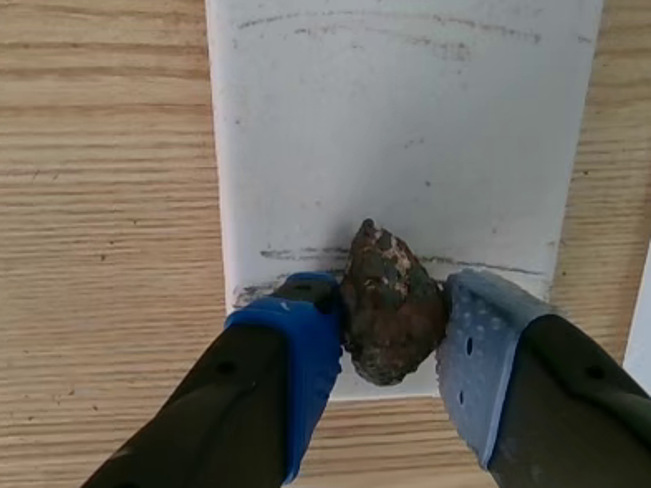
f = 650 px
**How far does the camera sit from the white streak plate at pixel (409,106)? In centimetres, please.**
10.2cm

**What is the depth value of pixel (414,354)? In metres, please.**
0.129m

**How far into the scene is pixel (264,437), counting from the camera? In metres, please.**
0.105m

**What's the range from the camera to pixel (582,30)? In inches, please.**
4.0in

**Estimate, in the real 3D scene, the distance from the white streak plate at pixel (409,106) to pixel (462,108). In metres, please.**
0.008m

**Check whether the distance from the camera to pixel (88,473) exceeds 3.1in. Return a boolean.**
true

